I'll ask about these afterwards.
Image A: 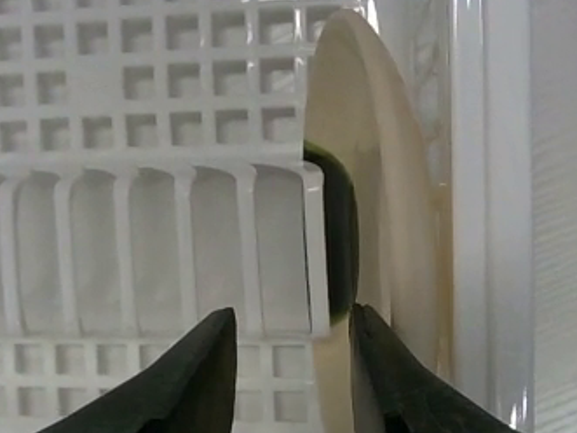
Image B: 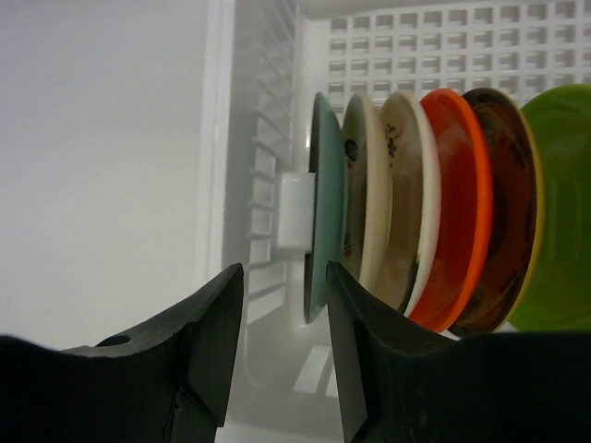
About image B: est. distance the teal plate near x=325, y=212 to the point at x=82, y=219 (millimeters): 303
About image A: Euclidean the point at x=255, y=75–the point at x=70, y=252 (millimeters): 109
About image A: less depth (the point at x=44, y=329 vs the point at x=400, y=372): point at x=400, y=372
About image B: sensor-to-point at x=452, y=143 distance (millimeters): 180
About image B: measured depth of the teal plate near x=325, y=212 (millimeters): 191
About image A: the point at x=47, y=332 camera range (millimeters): 300
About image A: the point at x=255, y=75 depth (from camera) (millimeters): 279
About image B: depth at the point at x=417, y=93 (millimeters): 306
